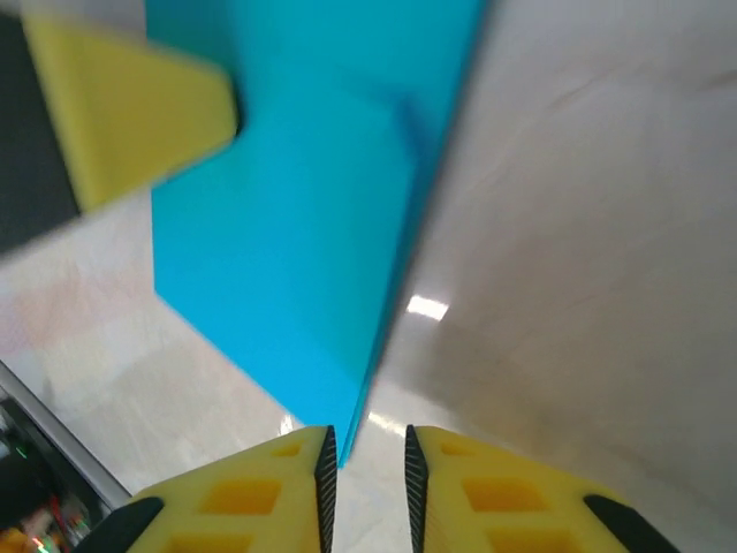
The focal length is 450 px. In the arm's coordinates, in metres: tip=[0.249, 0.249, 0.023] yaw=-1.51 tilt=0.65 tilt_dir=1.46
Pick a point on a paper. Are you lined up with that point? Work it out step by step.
Paper: pixel (299, 230)
Spot straight below the gripper: (412, 409)
Gap right in the picture ≈ -0.031 m
Gap up in the picture ≈ 0.038 m
Picture right, in the arm's axes = (cos(yaw), sin(yaw)) = (cos(-1.51), sin(-1.51)) = (0.061, -0.998)
Picture up, in the arm's axes = (-sin(yaw), cos(yaw)) = (0.998, 0.061)
Move = gap right · picture right + gap up · picture up = -0.031 · (0.061, -0.998) + 0.038 · (0.998, 0.061) = (0.036, 0.033) m
New position = tip + move = (0.249, 0.249) + (0.036, 0.033) = (0.285, 0.282) m
Distance to move = √(0.036² + 0.033²) = 0.049 m
Lined up (within 0.02 m)? 0.049 ≥ 0.02, so no
